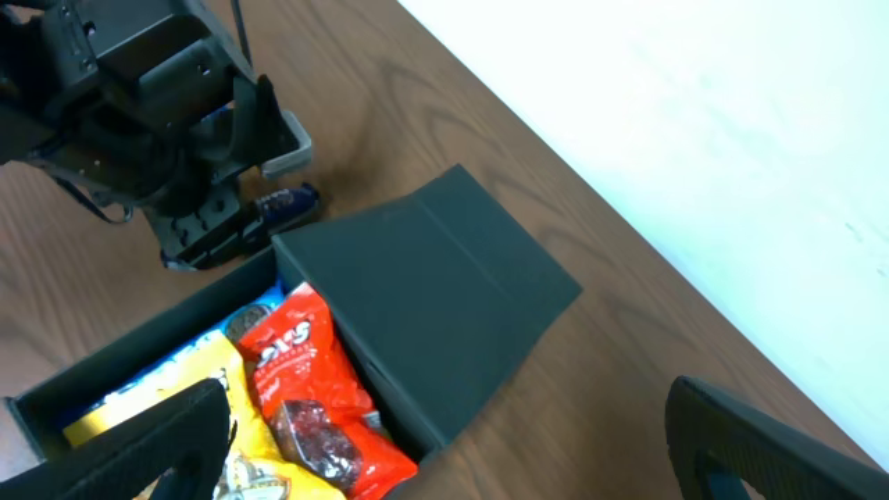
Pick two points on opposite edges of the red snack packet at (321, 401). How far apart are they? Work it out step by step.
Real size ≈ 6.4 cm
Edge pixels: (272, 429), (357, 382)
Apparent size = sqrt((357 - 272)^2 + (429 - 382)^2) = 97 px
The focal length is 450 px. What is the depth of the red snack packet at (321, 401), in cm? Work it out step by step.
Depth = focal length * real size / apparent size = 450 * 6.4 / 97 = 29.7 cm
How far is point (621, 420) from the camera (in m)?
0.432
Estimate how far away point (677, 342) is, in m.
0.487
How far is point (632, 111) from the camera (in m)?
0.504
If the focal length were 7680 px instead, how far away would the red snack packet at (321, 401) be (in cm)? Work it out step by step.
Depth = focal length * real size / apparent size = 7680 * 6.4 / 97 = 506.7 cm
